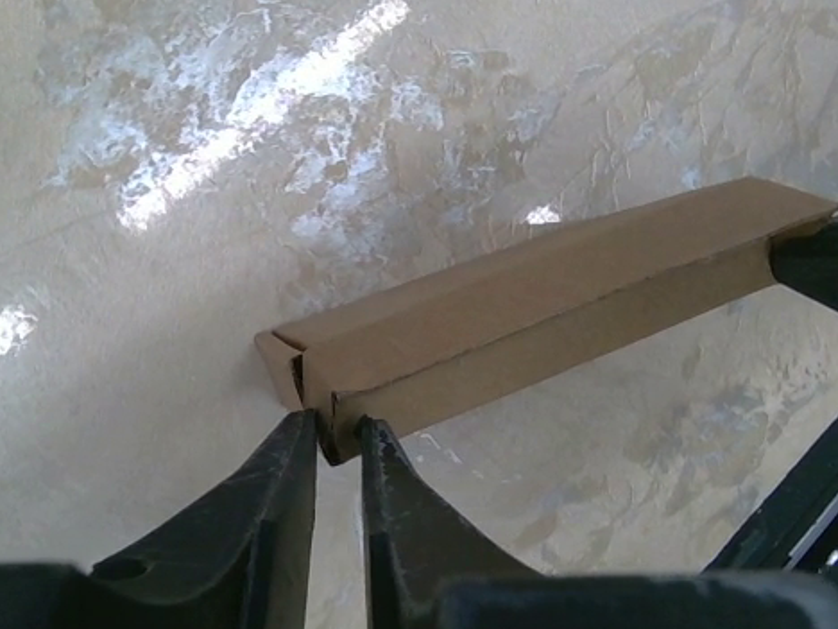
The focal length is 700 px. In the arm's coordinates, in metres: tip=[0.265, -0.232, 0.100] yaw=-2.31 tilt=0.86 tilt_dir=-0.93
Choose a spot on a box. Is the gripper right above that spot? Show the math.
Box: pixel (423, 352)
Going straight down, the gripper lands at: (336, 427)
Gap right in the picture: about 0.021 m
Gap up in the picture: about 0.016 m
Picture right, in the arm's axes = (cos(yaw), sin(yaw)) = (cos(-2.31), sin(-2.31)) = (-0.674, -0.739)
Picture up, in the arm's axes = (-sin(yaw), cos(yaw)) = (0.739, -0.674)
Move = gap right * picture right + gap up * picture up = 0.021 * (-0.674, -0.739) + 0.016 * (0.739, -0.674) = (-0.002, -0.026) m
Goal = tip + move = (0.265, -0.232) + (-0.002, -0.026) = (0.263, -0.258) m
Length of the move = sqrt((-0.002)^2 + (-0.026)^2) = 0.026 m
Lined up (within 0.02 m)? 0.026 >= 0.02, so no
